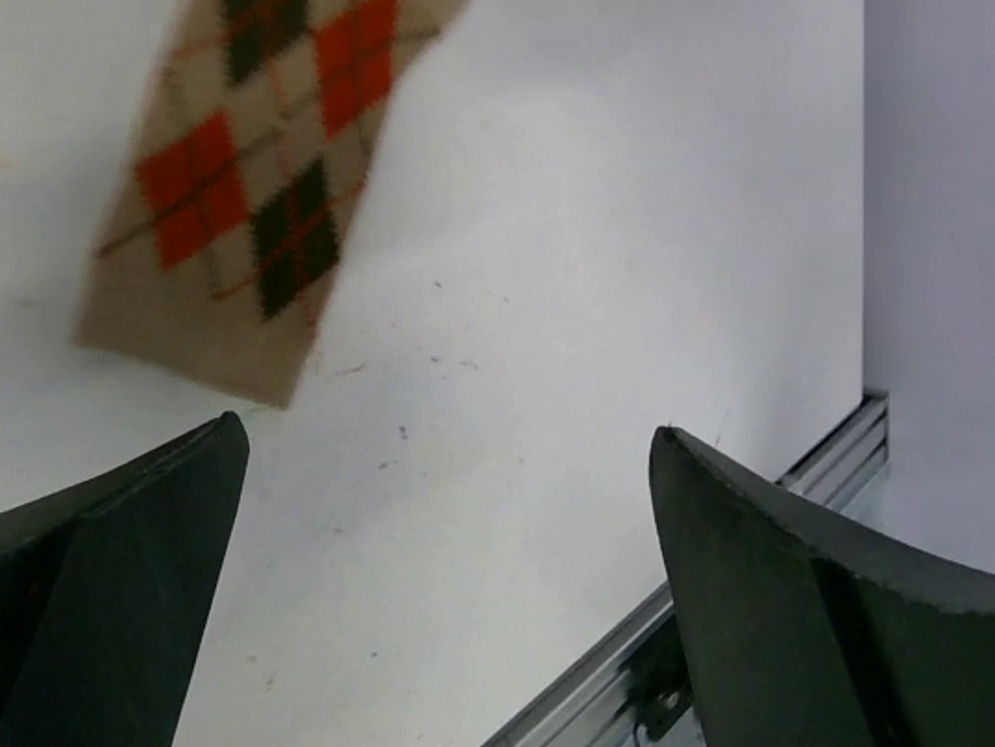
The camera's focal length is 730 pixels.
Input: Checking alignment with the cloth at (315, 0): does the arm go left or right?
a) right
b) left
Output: b) left
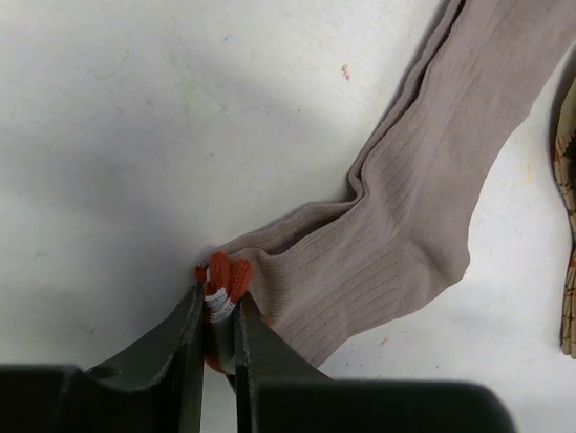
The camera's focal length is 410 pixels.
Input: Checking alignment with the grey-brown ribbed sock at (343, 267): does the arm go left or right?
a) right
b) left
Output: a) right
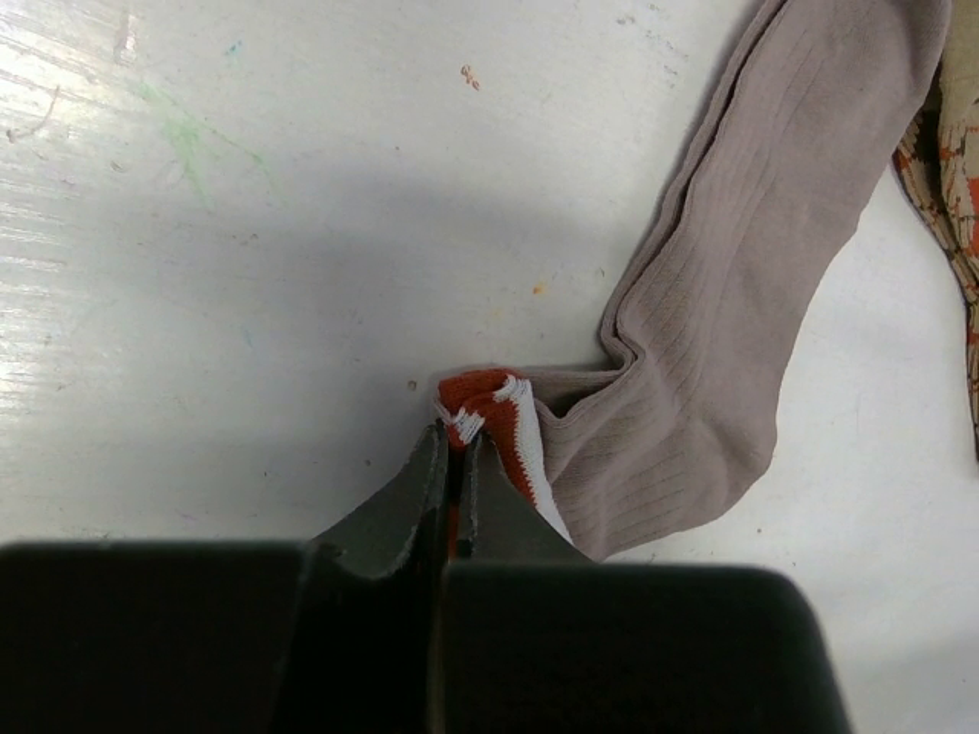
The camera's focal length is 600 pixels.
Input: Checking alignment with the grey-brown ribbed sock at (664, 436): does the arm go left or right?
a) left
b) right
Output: b) right
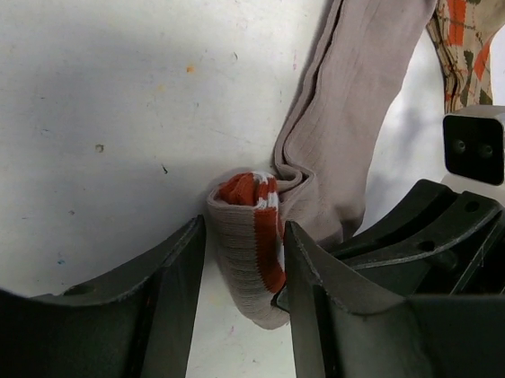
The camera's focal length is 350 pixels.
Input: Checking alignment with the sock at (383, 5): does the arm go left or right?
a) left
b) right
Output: b) right
